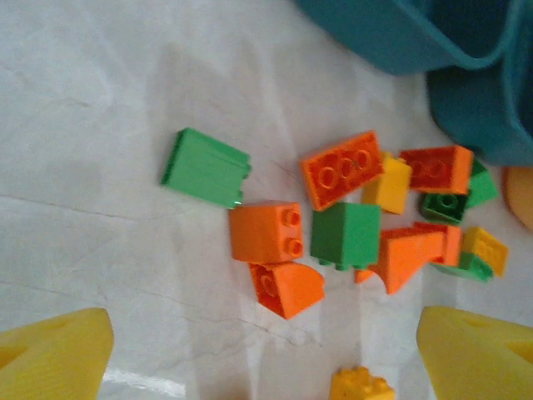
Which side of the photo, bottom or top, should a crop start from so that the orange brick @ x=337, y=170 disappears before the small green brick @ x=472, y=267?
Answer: top
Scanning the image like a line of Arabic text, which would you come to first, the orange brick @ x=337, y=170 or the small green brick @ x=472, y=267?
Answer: the small green brick
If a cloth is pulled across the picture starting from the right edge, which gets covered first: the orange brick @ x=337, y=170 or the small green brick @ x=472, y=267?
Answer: the small green brick
